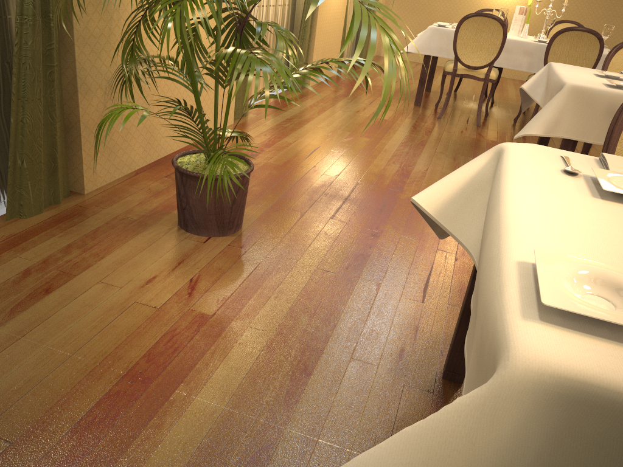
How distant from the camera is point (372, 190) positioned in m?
3.10

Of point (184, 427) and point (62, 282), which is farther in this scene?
point (62, 282)

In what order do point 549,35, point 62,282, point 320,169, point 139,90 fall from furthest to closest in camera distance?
point 549,35, point 320,169, point 139,90, point 62,282

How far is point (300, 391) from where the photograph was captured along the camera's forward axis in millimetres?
1554

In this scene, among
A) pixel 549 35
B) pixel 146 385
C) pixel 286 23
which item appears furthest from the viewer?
pixel 549 35

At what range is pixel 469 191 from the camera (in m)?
1.36

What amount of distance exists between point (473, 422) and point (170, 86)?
287 cm

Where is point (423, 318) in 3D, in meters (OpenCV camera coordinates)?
(0.41, 0.31, 1.97)

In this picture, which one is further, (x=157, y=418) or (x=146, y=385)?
(x=146, y=385)

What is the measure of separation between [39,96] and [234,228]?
950mm

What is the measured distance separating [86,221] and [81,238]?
0.15 meters

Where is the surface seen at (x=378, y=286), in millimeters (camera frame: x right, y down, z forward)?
(265, 209, 2146)

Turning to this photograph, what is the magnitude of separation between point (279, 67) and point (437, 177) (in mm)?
1966

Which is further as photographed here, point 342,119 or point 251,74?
point 342,119

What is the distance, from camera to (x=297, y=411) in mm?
1484

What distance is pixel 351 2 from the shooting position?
23.5 ft

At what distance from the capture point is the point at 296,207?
2.75 metres

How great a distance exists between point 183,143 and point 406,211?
4.78 feet

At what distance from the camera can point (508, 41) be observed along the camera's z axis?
4.96 meters

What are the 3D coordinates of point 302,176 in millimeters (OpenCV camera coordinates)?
(-55, -338, 3175)

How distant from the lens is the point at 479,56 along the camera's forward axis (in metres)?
4.74

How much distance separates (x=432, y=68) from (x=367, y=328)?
4.93 m

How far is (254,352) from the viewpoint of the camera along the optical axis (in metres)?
1.69
